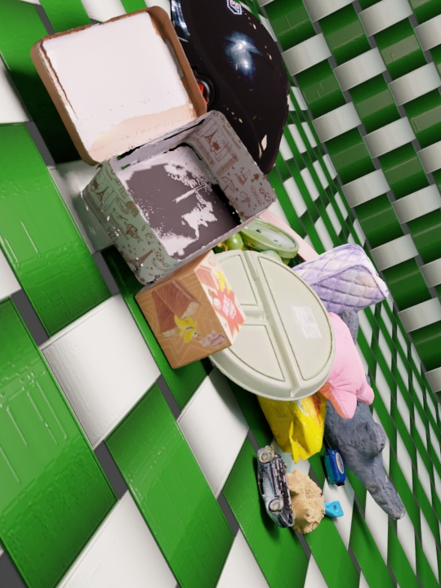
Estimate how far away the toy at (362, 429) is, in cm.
127.5
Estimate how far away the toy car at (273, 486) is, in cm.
92.5
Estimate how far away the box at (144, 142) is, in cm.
80.7
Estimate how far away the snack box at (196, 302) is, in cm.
84.7
